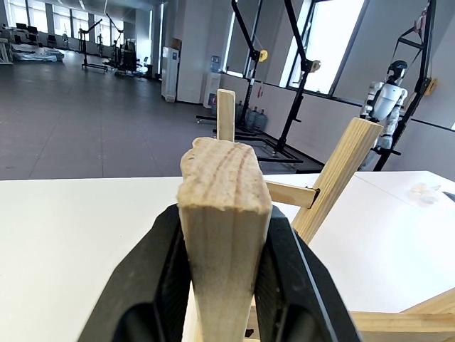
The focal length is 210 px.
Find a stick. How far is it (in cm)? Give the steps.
Position in the image: (223, 197)
Edges: (185, 244), (265, 232)
Size in the image = √((265 - 185)² + (244 - 232)²) = 81 px
Actual size ≈ 2.5 cm
Distance = focal length · actual size / size in the image = 210 · 2.5 / 81 = 6.5 cm
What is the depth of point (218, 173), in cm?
7.1
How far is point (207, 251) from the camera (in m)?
0.07
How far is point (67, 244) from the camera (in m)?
0.29
